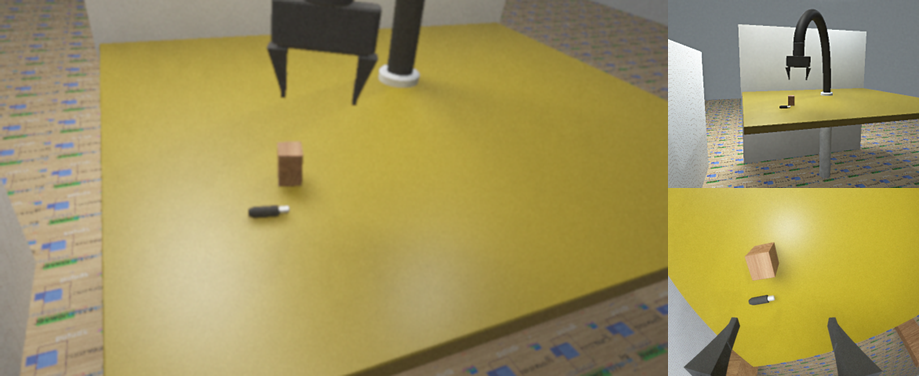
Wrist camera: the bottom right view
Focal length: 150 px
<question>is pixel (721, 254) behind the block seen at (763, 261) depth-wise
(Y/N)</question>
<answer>Y</answer>
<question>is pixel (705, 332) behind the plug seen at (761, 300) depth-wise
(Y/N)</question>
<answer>Y</answer>
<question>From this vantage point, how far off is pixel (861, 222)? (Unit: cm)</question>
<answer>Roughly 21.4 centimeters from the viewpoint.</answer>
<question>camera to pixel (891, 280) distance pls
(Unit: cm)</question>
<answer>That's 26.7 centimeters.</answer>
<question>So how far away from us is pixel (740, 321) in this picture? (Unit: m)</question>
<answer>Its depth is about 0.331 meters.</answer>
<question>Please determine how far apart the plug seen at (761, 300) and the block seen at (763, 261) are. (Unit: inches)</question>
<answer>It's about 4.1 inches.</answer>
